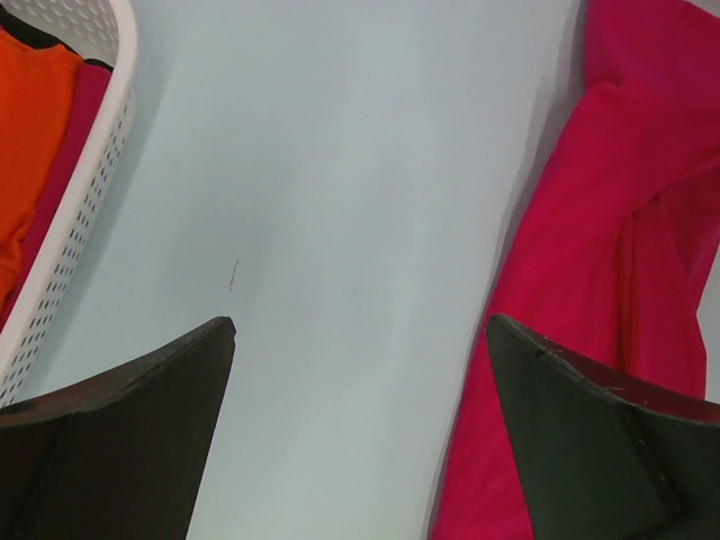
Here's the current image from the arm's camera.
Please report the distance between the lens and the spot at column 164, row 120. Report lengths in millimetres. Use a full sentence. The depth of the spot at column 164, row 120 is 341 millimetres.
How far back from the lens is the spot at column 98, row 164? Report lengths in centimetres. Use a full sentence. The depth of the spot at column 98, row 164 is 25.0 centimetres.
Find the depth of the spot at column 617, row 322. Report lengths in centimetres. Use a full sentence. The depth of the spot at column 617, row 322 is 38.5 centimetres.
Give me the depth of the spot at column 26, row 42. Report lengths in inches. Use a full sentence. From the viewpoint of this photo, the spot at column 26, row 42 is 11.0 inches away.
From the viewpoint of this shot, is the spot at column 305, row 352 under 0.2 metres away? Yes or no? No.
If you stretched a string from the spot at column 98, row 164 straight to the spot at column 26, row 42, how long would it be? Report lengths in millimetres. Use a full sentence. The spot at column 26, row 42 lies at a distance from the spot at column 98, row 164 of about 110 millimetres.
